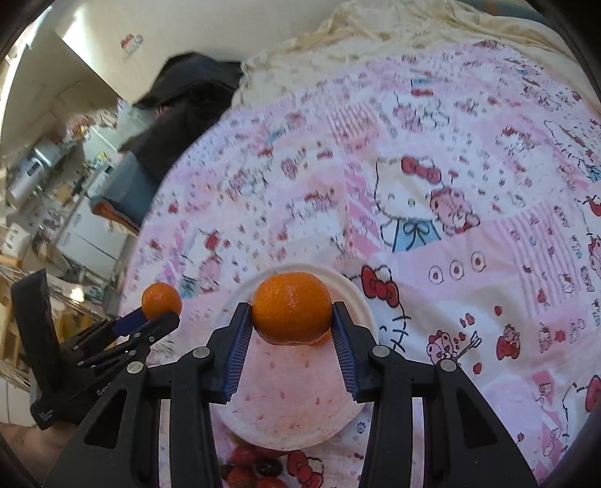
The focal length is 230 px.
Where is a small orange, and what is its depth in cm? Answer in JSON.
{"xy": [291, 312], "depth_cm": 10.4}
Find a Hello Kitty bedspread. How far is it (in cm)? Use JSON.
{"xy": [443, 176], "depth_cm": 21.3}
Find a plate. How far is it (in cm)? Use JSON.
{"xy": [291, 402], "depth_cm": 19.6}
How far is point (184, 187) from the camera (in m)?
0.459
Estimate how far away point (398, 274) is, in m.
0.192
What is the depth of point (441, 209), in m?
0.200
